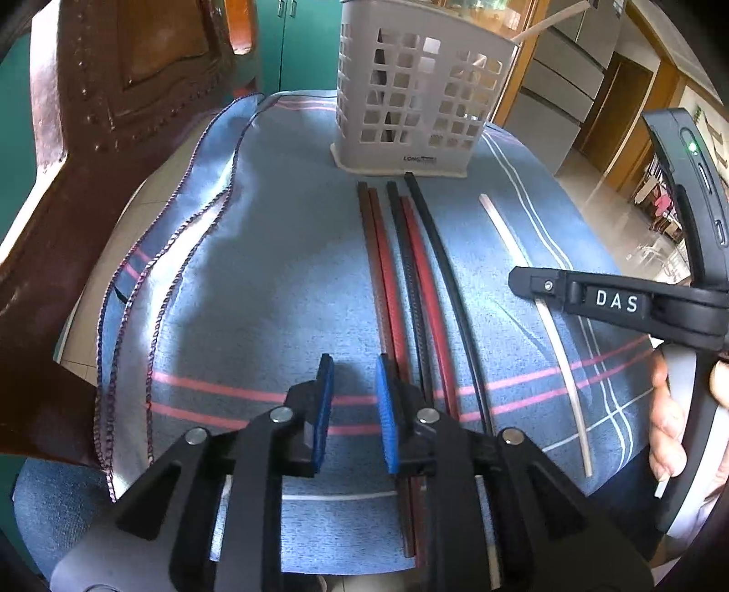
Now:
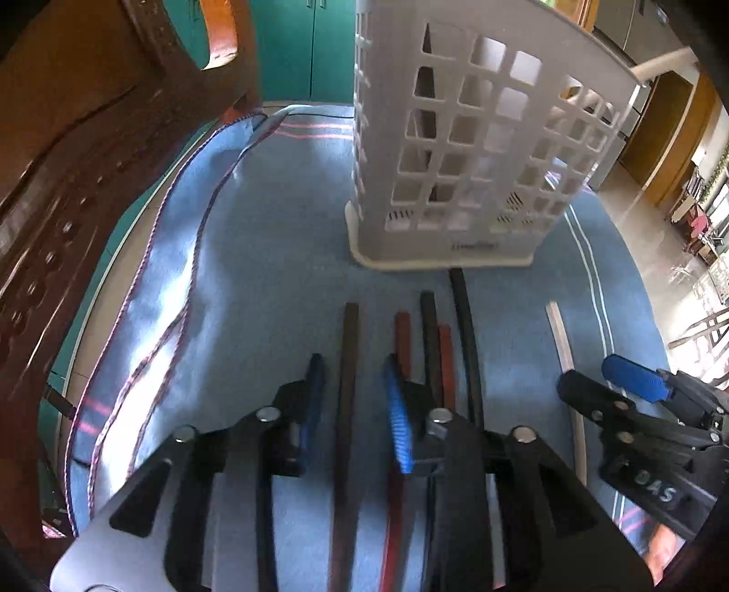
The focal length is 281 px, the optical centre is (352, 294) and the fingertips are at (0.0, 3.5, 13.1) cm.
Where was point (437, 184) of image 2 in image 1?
[389, 112]
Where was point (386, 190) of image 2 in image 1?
[359, 116]
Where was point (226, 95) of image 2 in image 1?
[244, 76]
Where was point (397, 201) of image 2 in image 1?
[366, 123]
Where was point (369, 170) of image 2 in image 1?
[349, 105]
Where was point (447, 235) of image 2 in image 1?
[399, 148]
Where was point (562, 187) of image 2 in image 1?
[472, 115]
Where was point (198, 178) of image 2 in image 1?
[221, 130]
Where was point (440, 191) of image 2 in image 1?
[392, 116]
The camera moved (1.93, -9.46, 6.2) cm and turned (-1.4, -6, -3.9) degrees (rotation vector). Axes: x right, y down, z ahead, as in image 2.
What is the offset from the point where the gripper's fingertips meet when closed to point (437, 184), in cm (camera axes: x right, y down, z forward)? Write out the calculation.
Same point in image 1: (389, 112)
Lens distortion: too large to triangulate
Estimated depth ≈ 11.7 cm
Right of the camera ≈ 3.9 cm
Down from the camera ≈ -5.0 cm
Offset = (right, down, depth) − fingertips = (3.9, -5.0, 11.7) − (0.0, 3.5, 13.1) = (3.9, -8.5, -1.4) cm
Between the fingers? no
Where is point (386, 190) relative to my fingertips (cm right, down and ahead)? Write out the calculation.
Same point in image 1: (359, 116)
Lens distortion: too large to triangulate
Estimated depth ≈ 11.8 cm
Right of the camera ≈ 1.5 cm
Down from the camera ≈ -4.6 cm
Offset = (right, down, depth) − fingertips = (1.5, -4.6, 11.8) − (0.0, 3.5, 13.1) = (1.5, -8.1, -1.3) cm
Between the fingers? no
